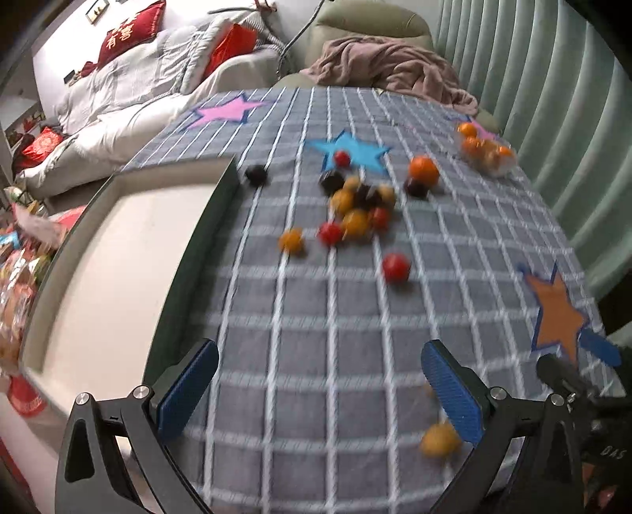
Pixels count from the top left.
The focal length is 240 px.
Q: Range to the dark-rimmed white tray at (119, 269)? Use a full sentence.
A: The distance from the camera to the dark-rimmed white tray at (119, 269) is 18.4 centimetres.
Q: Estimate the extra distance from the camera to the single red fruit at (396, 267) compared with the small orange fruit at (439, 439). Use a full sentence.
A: How much farther the single red fruit at (396, 267) is than the small orange fruit at (439, 439) from the camera: 7.2 centimetres.
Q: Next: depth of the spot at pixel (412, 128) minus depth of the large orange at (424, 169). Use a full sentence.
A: Compared with the large orange at (424, 169), the spot at pixel (412, 128) is farther from the lens by 13.0 centimetres.
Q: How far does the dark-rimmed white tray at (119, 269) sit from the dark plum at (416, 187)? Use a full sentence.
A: The distance of the dark plum at (416, 187) from the dark-rimmed white tray at (119, 269) is about 32.3 centimetres.
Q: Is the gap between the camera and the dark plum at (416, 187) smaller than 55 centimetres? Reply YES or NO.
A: YES
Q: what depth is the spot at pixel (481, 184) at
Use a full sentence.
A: From the viewpoint of this photo, the spot at pixel (481, 184) is 28.4 centimetres away.
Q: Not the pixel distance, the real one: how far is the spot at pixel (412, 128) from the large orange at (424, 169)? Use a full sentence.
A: The Euclidean distance from the spot at pixel (412, 128) to the large orange at (424, 169) measures 20.5 centimetres.
